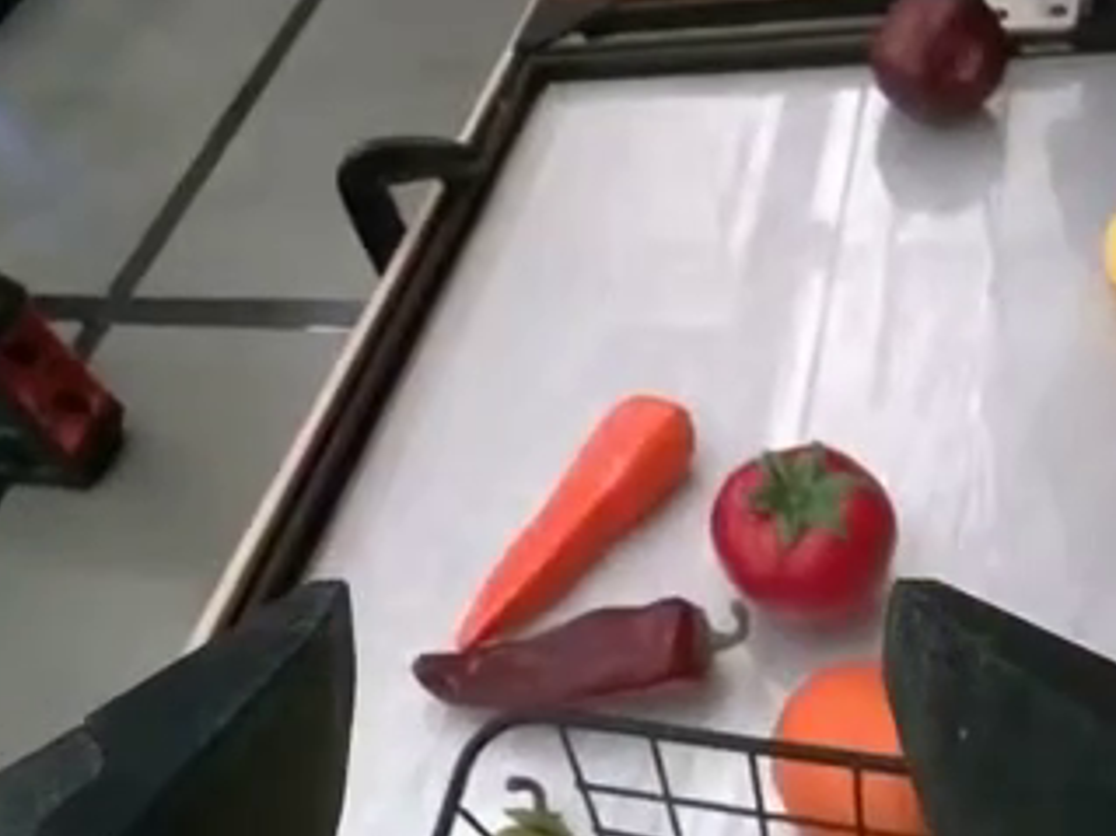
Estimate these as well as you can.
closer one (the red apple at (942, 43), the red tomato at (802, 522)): red tomato
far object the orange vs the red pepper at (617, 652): red pepper
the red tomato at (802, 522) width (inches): 2.7
